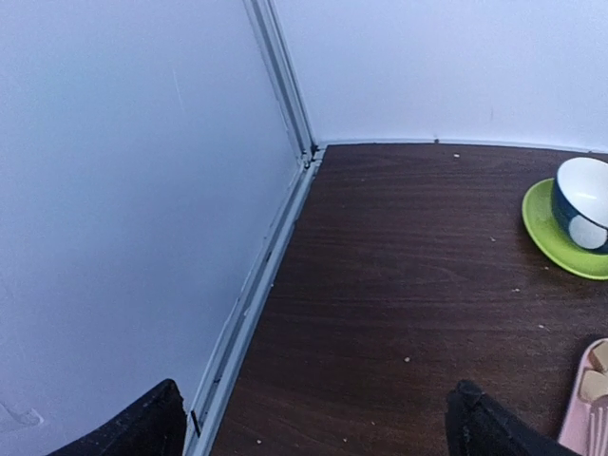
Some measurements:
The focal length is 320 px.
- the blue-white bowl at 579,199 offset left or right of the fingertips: 0.304 m right
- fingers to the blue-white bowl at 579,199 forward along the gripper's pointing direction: 0.211 m
